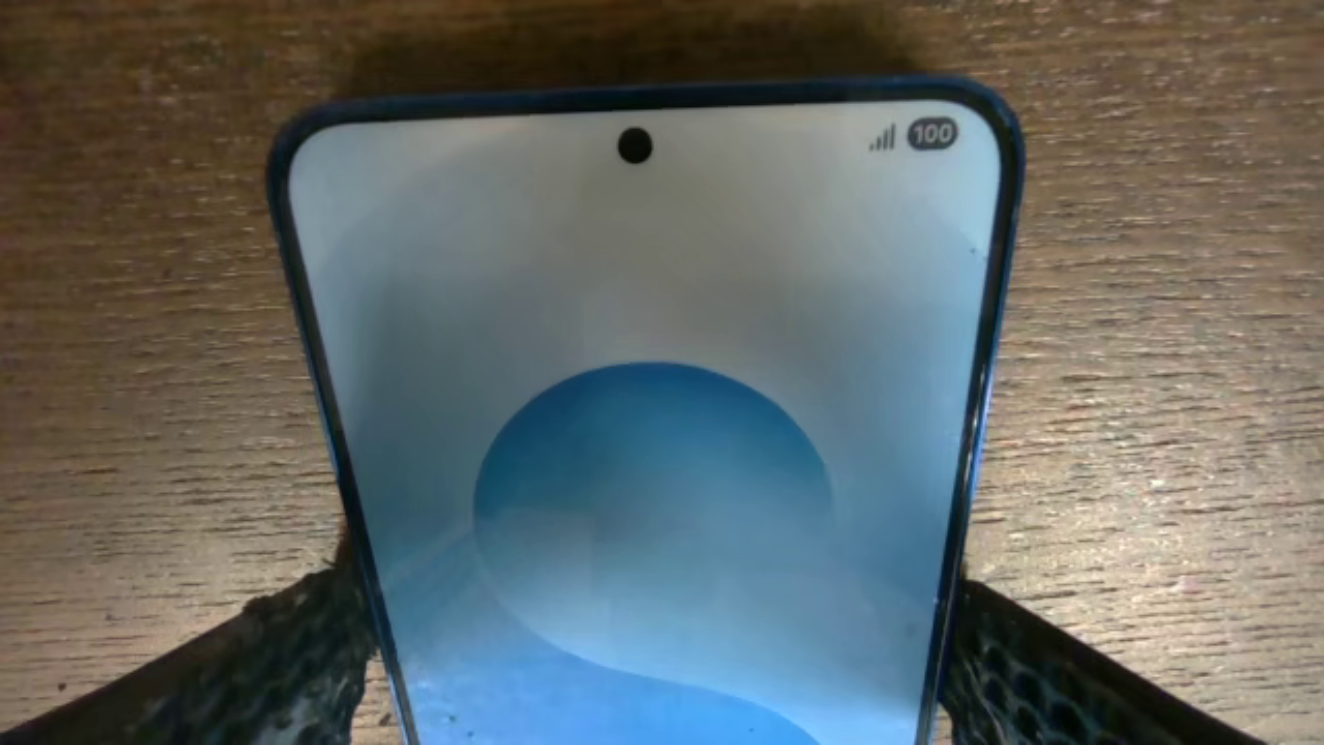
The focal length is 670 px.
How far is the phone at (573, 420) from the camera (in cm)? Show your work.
Actual span ≈ 7.5 cm
Opposite edges: (327, 429), (982, 407)
Span in pixels = √((982 - 327)² + (429 - 407)²) = 655 px
Distance from the camera = focal length · actual span / span in pixels = 670 · 7.5 / 655 = 7.7 cm
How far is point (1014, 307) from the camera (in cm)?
8.3
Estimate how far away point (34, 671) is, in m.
0.107
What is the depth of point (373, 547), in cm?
8.3
